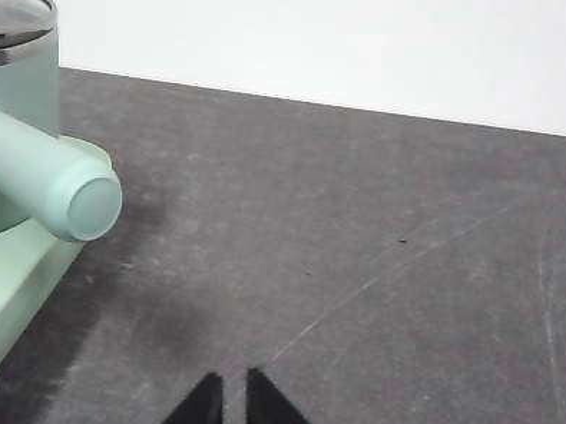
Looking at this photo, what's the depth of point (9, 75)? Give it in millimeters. 276 millimeters
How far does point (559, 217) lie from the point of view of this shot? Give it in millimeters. 545 millimeters
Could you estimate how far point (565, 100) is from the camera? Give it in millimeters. 722 millimeters
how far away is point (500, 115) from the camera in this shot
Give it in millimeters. 733 millimeters
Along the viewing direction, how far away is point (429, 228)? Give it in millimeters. 495 millimeters
